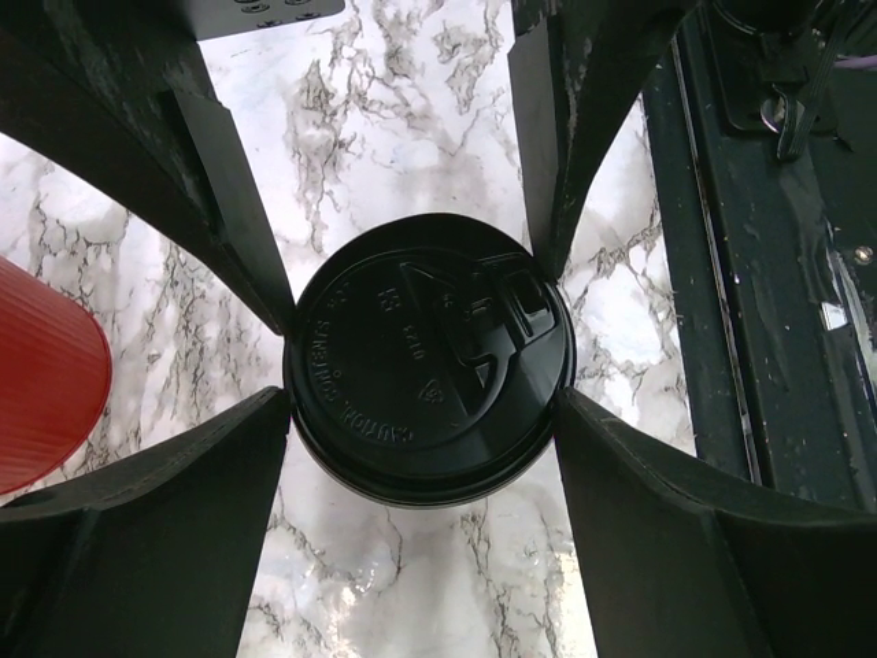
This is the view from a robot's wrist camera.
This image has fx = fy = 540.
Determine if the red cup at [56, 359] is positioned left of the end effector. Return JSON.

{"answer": true}

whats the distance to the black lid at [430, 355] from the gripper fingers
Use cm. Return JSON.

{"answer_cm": 1.4}

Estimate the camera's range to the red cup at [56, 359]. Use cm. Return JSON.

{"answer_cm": 23.1}

